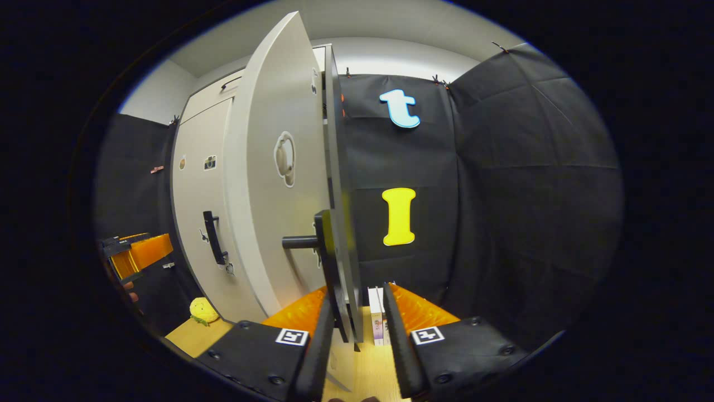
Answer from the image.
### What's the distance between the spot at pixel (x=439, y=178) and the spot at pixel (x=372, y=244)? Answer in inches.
6.8 inches.

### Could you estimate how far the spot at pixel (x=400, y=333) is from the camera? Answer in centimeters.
7.1 centimeters.

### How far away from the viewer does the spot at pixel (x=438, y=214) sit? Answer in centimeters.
29.3 centimeters.

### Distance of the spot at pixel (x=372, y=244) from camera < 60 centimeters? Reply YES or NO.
YES.

